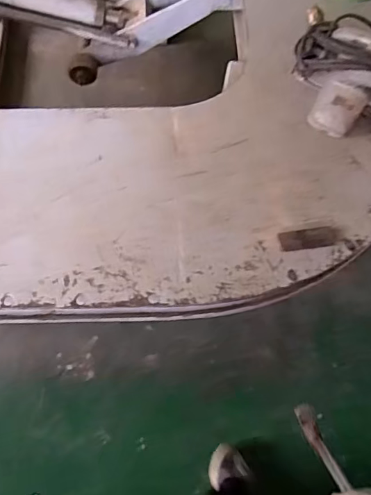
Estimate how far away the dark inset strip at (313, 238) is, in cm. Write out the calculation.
Edge pixels: (278, 242), (341, 234)
Actual size ~ 13.4 cm
Size in the image = sqrt((341 - 278)**2 + (242 - 234)**2) = 64 px
Focal length ~ 460 px
Distance = focal length * actual size / size in the image = 460 * 13.4 / 64 = 96.3 cm
